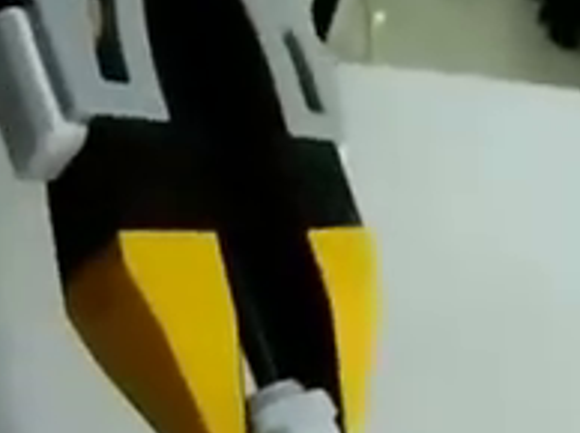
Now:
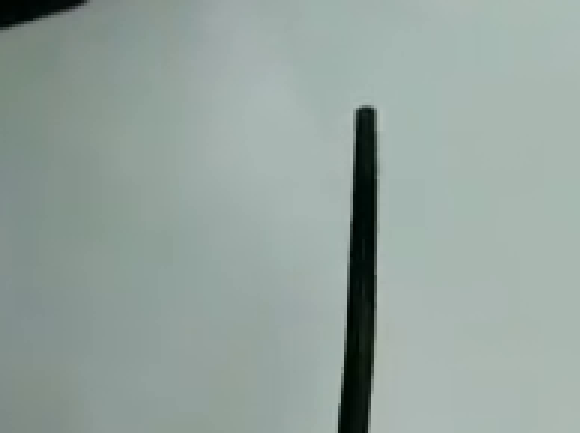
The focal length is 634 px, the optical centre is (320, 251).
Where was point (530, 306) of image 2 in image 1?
[482, 356]
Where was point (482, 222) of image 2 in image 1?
[452, 306]
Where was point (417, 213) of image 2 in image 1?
[415, 297]
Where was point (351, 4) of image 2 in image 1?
[358, 147]
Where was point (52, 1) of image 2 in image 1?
hidden
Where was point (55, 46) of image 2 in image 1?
hidden
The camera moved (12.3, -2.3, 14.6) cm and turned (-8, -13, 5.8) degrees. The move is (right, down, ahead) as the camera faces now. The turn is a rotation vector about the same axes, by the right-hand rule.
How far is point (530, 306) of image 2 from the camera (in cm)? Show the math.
Match in image 1: (482, 356)
Lens distortion: too large to triangulate
Depth ≈ 24.5 cm
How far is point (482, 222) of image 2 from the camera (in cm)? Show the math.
Match in image 1: (452, 306)
Lens distortion: small
Without the rotation = (452, 306) rotated by (8, 13, -5.8) degrees = (613, 196)
Disparity in x = 613 - 482 = 131 px
Pixels from centre = 613 - 320 = 293 px
Depth = (focal length * move right - pixels from centre * move ahead) / disparity = (634 * 12.3 - 293 * 14.6) / 131 = (7798.2 - 4277.8) / 131 = 3520.4 / 131 = 26.9 cm
